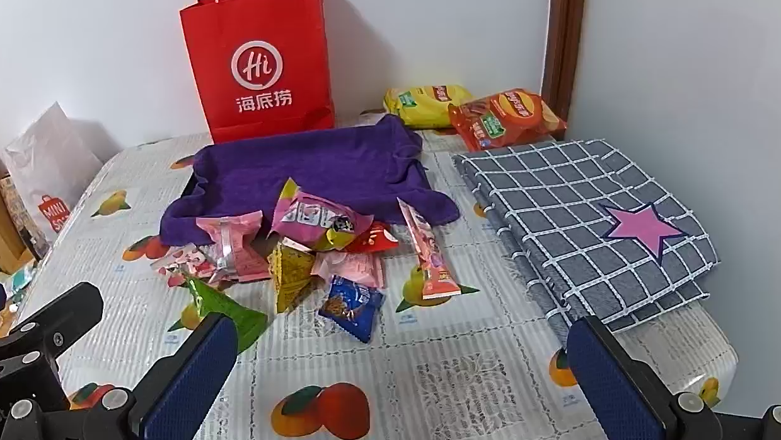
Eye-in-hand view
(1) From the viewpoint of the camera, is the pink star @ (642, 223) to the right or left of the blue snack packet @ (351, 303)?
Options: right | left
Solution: right
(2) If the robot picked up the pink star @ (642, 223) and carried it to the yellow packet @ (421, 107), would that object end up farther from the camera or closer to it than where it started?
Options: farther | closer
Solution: farther
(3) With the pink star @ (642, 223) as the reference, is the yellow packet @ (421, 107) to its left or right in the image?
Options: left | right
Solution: left
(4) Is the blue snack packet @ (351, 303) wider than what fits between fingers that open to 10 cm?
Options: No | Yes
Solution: No
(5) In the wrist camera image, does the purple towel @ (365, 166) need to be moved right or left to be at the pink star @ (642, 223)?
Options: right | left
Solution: right
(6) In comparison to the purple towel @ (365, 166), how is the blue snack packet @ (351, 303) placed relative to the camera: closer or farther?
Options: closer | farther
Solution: closer
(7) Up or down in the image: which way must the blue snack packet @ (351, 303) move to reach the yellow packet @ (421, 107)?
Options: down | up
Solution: up
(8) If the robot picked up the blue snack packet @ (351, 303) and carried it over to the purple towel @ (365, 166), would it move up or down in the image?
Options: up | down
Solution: up
